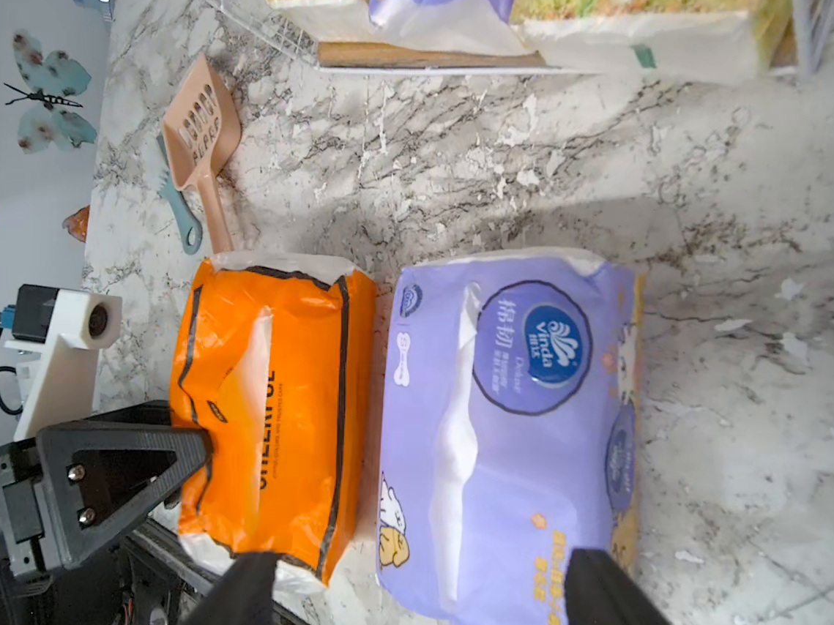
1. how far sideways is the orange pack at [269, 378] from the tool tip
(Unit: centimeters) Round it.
7 left
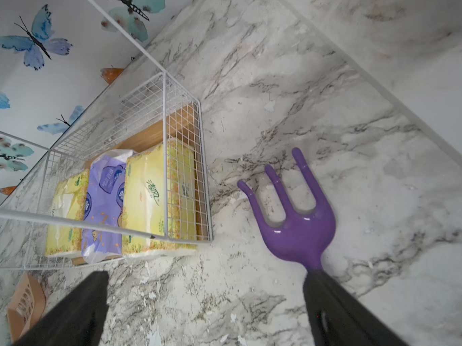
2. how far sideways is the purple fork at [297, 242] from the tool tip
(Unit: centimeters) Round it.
9 right
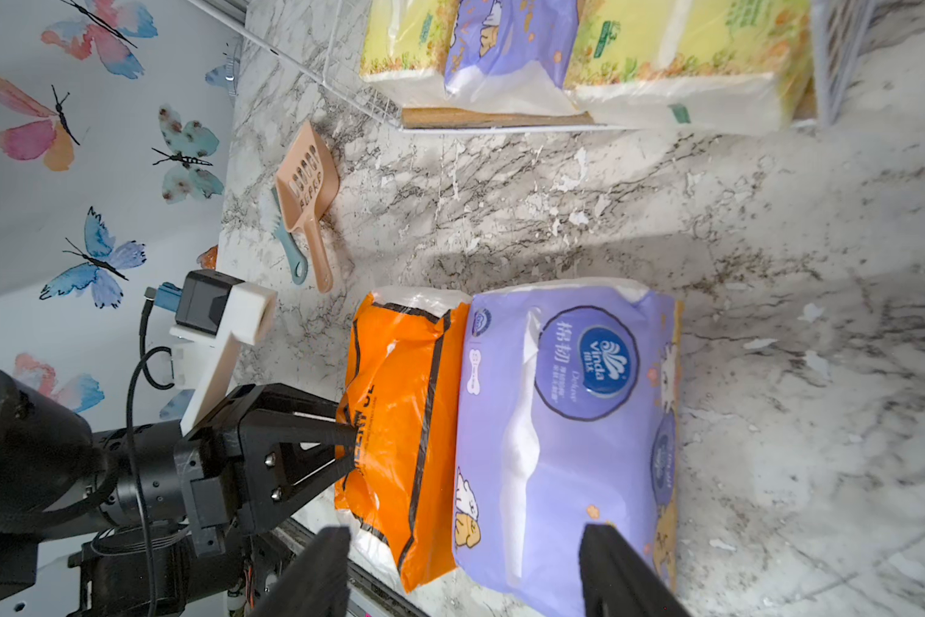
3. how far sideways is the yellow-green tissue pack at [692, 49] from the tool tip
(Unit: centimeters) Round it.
9 right
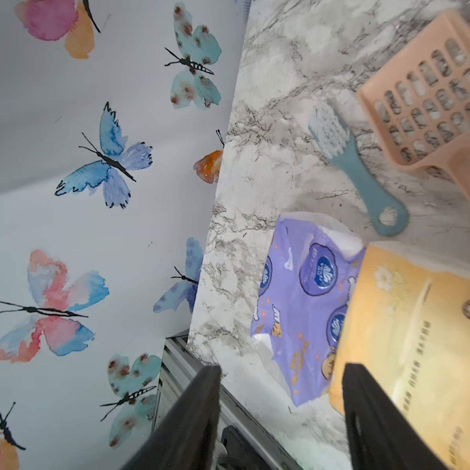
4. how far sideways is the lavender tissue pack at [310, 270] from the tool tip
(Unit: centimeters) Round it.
3 right
